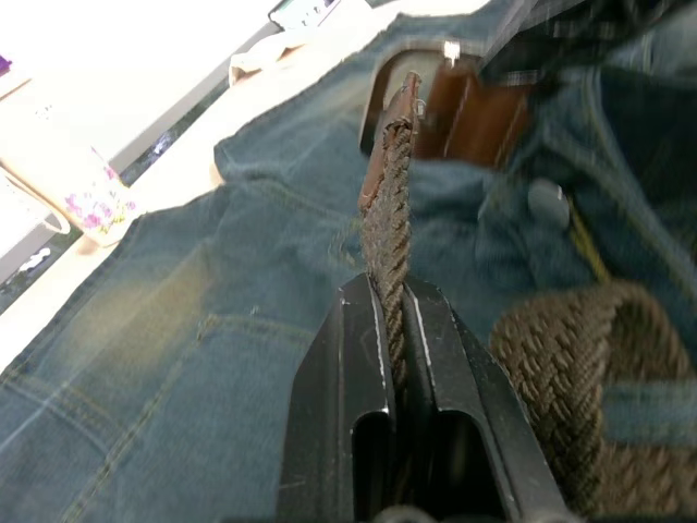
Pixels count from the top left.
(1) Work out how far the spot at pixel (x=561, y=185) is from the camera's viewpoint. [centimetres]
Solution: approx. 13.4 centimetres
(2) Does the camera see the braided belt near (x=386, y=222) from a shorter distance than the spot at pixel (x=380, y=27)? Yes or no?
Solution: yes
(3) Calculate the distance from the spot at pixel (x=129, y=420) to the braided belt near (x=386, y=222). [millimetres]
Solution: approx. 210 millimetres
